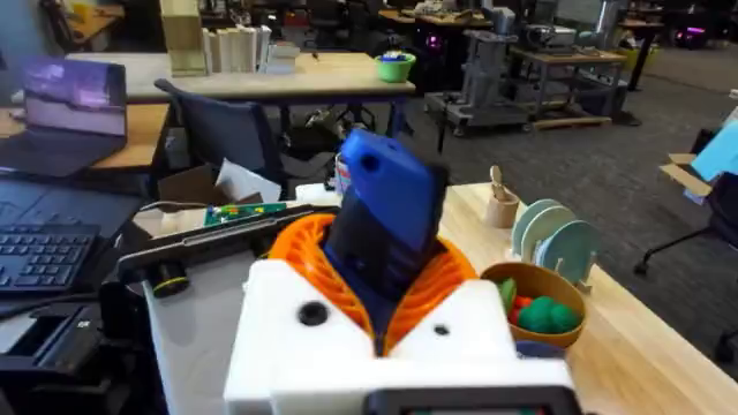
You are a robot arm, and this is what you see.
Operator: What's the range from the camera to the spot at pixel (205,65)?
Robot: 7.3 ft, roughly.
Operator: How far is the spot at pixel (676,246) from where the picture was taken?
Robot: Around 8.4 ft.
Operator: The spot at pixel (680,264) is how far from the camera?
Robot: I'd say 7.8 ft.
